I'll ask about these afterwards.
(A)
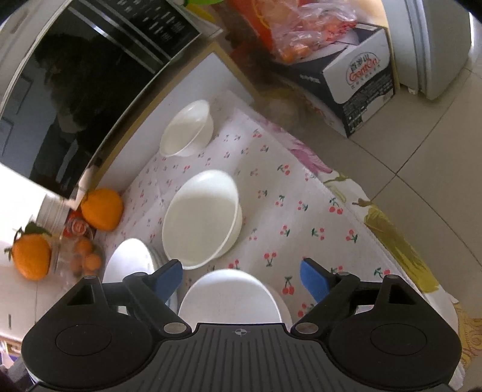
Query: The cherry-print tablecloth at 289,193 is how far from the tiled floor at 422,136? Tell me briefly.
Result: Just about 19 in.
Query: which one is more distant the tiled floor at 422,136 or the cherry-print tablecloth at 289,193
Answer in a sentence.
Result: My answer is the tiled floor.
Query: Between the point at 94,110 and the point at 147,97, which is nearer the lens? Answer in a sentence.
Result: It looks like the point at 94,110 is nearer.
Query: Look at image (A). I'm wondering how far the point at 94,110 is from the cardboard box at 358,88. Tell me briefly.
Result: About 23 in, straight-line.
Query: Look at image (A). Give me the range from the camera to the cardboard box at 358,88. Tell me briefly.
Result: Around 17 in.
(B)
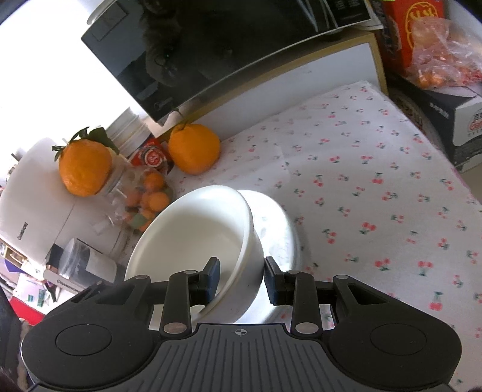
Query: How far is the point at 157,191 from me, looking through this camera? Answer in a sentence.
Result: Its depth is about 15 in.
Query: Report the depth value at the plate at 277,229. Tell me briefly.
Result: 8 in, roughly.
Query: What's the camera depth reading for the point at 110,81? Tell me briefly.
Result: 15 in from the camera.
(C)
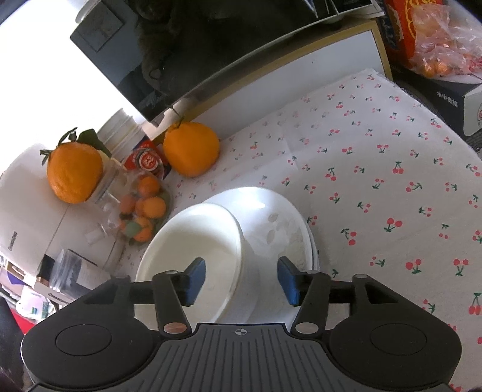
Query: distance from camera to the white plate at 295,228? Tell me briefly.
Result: About 6 in.
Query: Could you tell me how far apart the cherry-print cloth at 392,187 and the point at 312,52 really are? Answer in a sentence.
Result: I get 11 in.
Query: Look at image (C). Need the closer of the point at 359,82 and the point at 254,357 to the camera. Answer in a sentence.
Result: The nearer one is the point at 254,357.
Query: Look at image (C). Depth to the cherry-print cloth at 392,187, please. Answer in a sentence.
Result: It's 7 in away.
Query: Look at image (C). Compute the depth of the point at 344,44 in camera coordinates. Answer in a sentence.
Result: I'd say 12 in.
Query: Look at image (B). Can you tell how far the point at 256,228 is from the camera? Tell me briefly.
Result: Close to 10 in.
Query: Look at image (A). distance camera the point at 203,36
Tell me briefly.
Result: 14 in or so.
